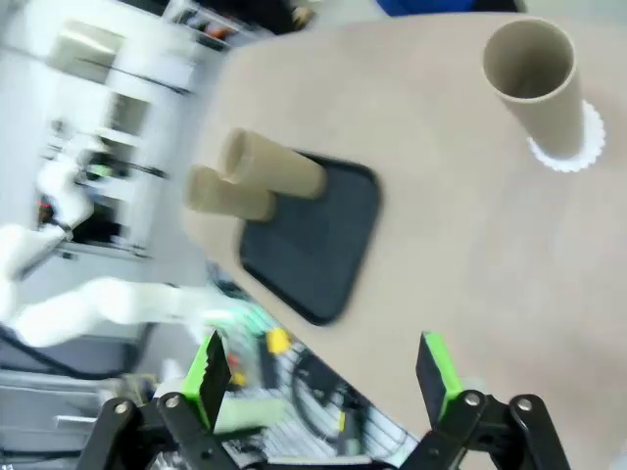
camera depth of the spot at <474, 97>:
41.4 cm.
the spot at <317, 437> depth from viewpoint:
71.9 cm.
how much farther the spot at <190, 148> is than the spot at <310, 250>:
272.7 cm.
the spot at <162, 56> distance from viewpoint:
347.6 cm.
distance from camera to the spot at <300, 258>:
62.2 cm.
